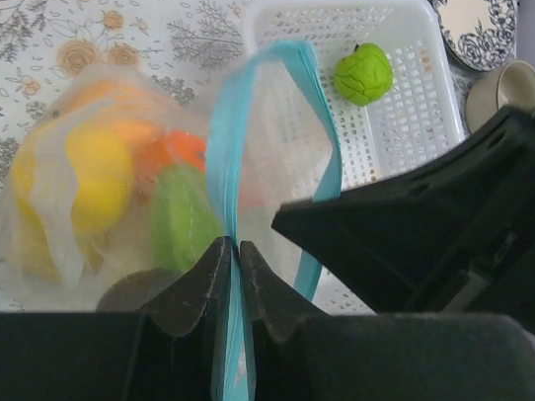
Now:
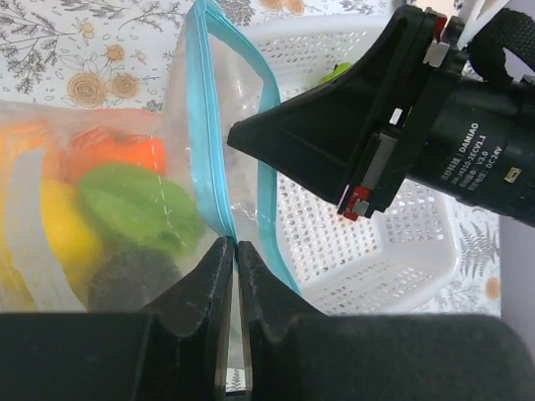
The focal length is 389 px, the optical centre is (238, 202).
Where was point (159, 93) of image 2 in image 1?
[162, 68]
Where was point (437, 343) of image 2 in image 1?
on the gripper
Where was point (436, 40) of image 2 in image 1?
moved
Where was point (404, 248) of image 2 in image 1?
hidden
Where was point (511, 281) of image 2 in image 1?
hidden
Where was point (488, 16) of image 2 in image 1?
out of view
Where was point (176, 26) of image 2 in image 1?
out of view
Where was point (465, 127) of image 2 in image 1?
out of view
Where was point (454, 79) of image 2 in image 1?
moved
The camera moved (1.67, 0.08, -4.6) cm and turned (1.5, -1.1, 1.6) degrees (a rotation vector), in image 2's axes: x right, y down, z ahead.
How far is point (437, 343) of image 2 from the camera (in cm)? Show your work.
Match in image 1: it moves with the camera, so can't triangulate
Estimated depth ≈ 3.2 cm
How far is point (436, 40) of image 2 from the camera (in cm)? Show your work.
Match in image 1: it moved, so can't triangulate
Estimated depth ≈ 15.6 cm
